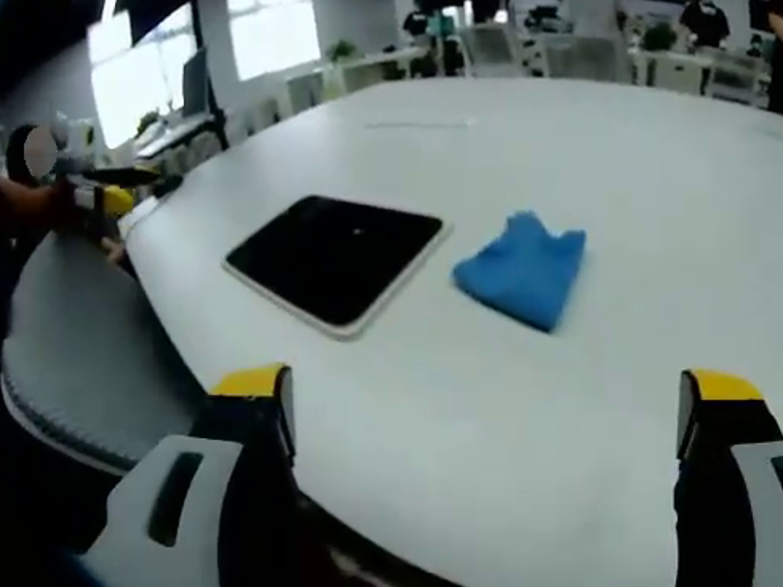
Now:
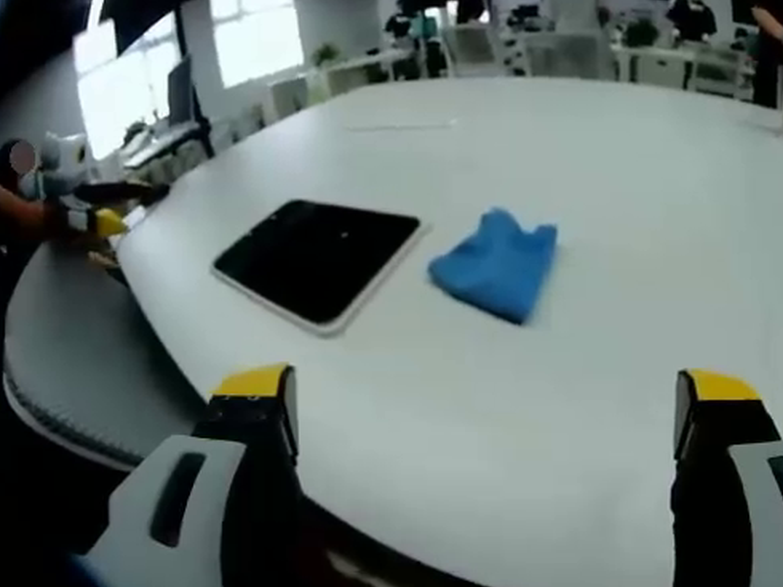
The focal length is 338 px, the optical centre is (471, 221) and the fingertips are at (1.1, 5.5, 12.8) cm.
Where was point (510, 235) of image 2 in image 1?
[537, 239]
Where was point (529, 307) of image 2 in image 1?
[557, 315]
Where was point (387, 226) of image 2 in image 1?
[407, 226]
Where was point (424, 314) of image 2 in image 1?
[447, 318]
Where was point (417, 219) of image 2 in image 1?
[439, 220]
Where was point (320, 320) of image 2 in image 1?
[338, 322]
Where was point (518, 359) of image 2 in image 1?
[538, 365]
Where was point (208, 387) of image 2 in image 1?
[211, 386]
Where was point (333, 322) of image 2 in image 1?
[351, 324]
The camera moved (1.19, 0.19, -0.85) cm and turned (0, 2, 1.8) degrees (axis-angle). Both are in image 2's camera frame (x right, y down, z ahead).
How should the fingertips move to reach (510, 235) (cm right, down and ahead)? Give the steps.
Same point in image 1: (537, 239)
Lens distortion: small
With the camera's turn undone = (537, 239) rotated by (0, -2, -1.8) degrees = (525, 237)
Parallax in x = 525 - 510 = 15 px
Pixels from centre = 525 - 471 = 54 px
Depth = (focal length × move right - pixels from centre × move ahead) / parallax = (338 × 1.19 - 54 × (-0.85)) / 15 = (402.22 - (-45.9)) / 15 = 448.12 / 15 = 29.9 cm
Right of the camera = (x - centre x) × depth / focal length = (510 - 471) × 29.9 / 338 = 3.4 cm
Down from the camera = (y - centre y) × depth / focal length = (235 - 221) × 29.9 / 338 = 1.2 cm
From the fingertips = (right, down, depth) - fingertips = (3.4, 1.2, 29.9) - (1.1, 5.5, 12.8) = (2.3, -4.3, 17.1) cm
If I closed now, would that point be between the fingertips? no
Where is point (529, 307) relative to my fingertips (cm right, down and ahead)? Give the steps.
Same point in image 1: (557, 315)
Lens distortion: too large to triangulate
Estimated depth ≈ 22.9 cm
Right of the camera ≈ 4.1 cm
Down from the camera ≈ 6.0 cm
From the fingertips = (right, down, depth) - fingertips = (4.1, 6.0, 22.9) - (1.1, 5.5, 12.8) = (3.0, 0.5, 10.1) cm
If I closed now, would that point be between the fingertips? no
